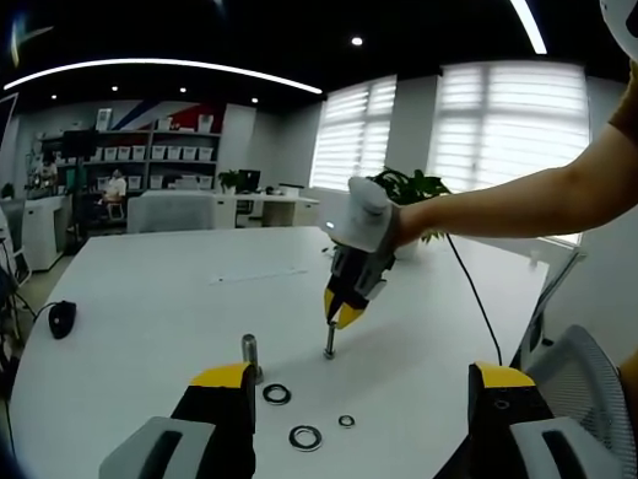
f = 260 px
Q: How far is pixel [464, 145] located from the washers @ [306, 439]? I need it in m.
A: 2.994
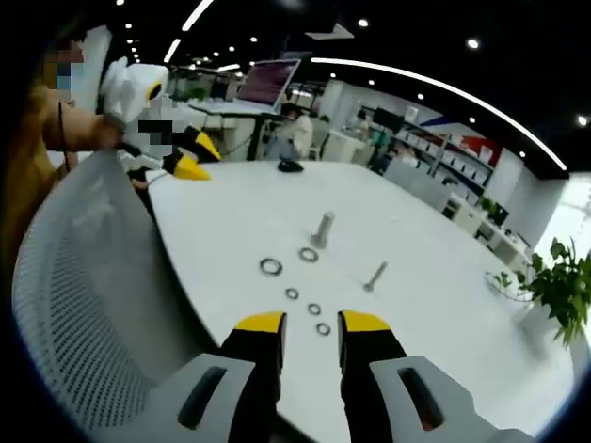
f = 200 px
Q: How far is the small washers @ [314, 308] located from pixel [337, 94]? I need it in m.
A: 5.913
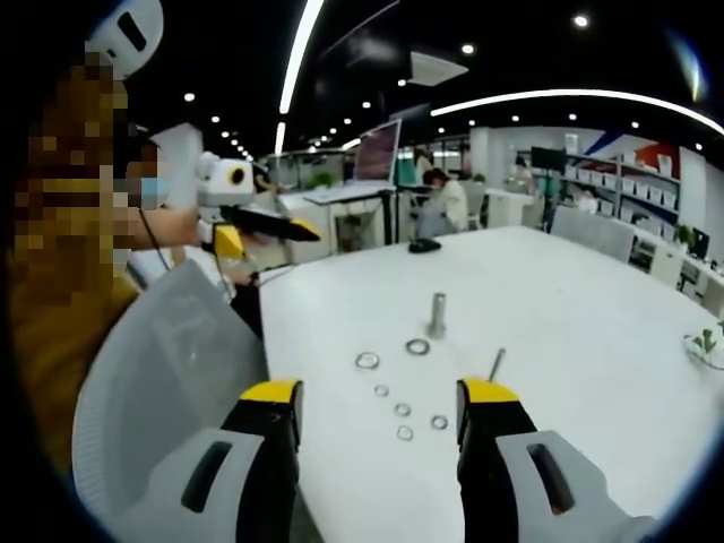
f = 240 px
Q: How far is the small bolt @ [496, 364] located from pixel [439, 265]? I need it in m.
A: 0.396
